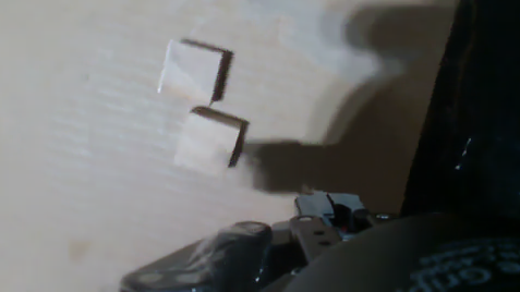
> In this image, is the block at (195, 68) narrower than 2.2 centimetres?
No.
